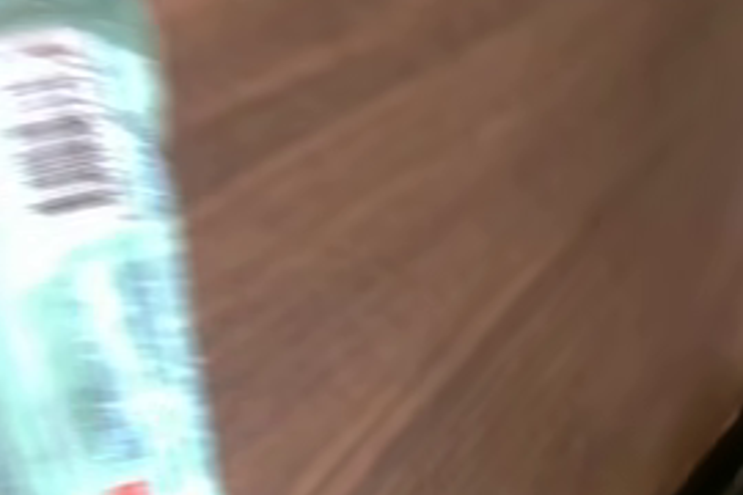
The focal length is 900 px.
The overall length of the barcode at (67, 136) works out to 0.025 m.
